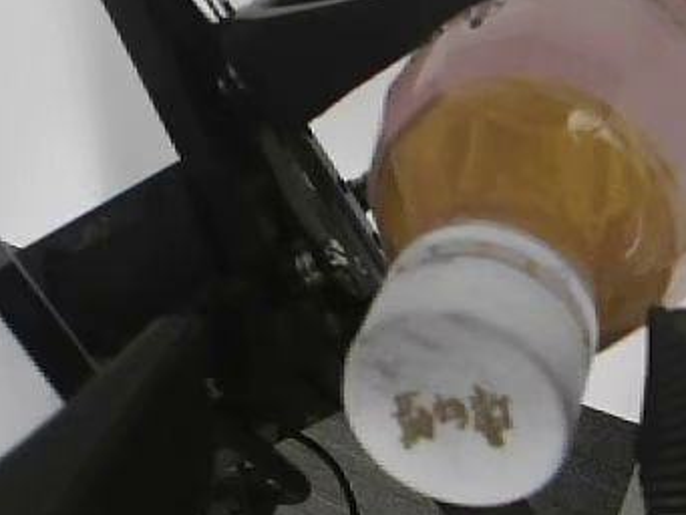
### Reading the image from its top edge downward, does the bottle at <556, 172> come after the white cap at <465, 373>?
no

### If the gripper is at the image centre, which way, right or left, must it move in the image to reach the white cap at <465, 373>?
right

